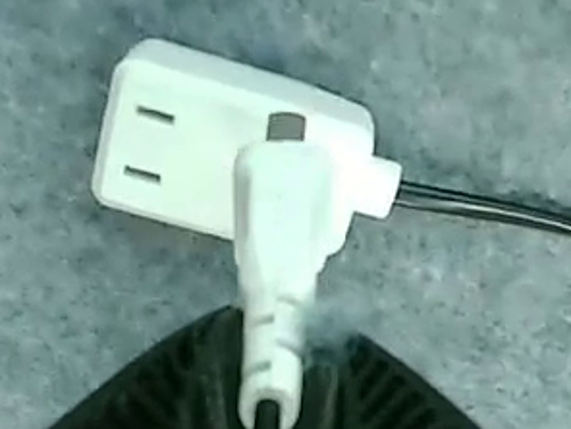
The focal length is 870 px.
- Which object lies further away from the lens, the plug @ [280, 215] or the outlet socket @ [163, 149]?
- It would be the outlet socket.
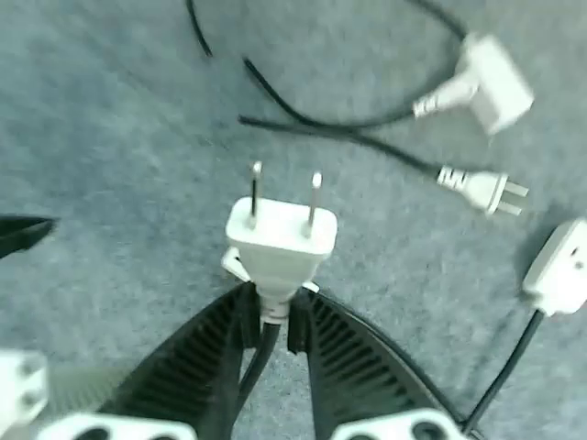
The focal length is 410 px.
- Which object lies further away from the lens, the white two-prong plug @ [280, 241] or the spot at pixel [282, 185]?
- It would be the spot at pixel [282, 185].
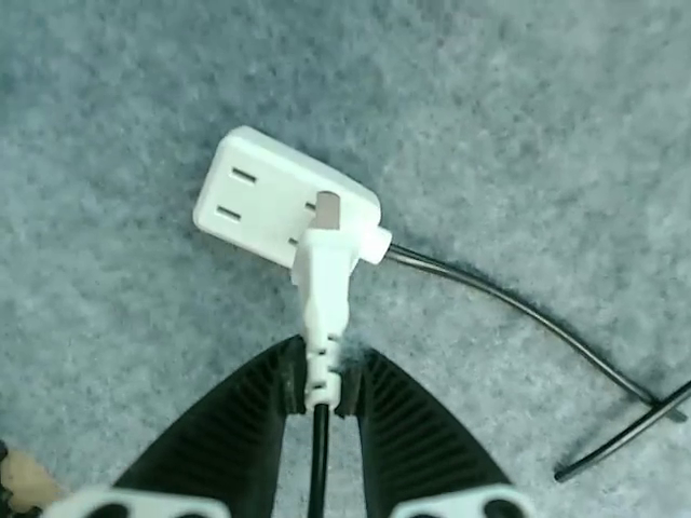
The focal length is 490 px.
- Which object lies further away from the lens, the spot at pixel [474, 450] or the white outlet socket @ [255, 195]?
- It would be the white outlet socket @ [255, 195].
